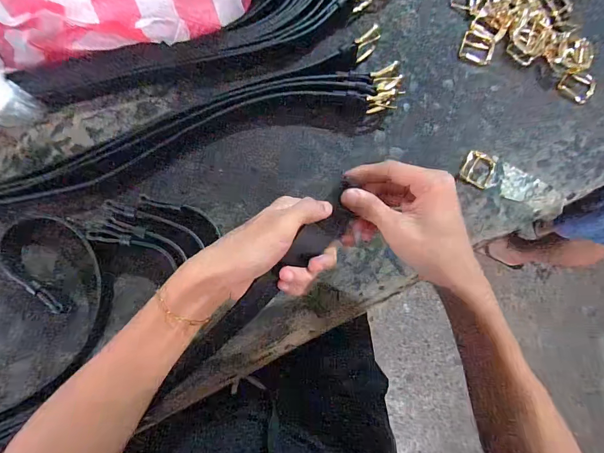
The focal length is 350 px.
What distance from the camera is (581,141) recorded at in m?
0.45

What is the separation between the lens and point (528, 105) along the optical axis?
1.511ft

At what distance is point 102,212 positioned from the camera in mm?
393

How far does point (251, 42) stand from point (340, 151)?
18.0cm

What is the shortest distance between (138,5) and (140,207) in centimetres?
23.2

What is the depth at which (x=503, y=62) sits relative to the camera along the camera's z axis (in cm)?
46.7

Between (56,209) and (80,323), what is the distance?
13.1cm

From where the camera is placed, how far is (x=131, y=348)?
264 millimetres

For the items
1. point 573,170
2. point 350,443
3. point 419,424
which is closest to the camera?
point 350,443

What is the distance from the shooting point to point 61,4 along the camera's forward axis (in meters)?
0.38

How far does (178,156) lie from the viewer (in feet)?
1.35

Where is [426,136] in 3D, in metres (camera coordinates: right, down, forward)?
(0.160, -0.116, 0.449)

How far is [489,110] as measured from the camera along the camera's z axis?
1.493 feet

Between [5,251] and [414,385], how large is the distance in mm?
1125

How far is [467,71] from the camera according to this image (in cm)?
46.7

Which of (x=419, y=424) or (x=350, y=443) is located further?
(x=419, y=424)

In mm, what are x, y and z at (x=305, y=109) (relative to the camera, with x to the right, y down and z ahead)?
(4, -145, 435)

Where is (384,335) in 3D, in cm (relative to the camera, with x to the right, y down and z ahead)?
(27.3, 36.3, 116.5)

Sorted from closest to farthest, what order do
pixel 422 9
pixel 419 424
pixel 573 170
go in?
pixel 573 170 → pixel 422 9 → pixel 419 424

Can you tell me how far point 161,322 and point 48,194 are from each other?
0.832 feet

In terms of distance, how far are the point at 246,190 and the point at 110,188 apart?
0.499 feet

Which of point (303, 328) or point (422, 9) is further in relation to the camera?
point (422, 9)
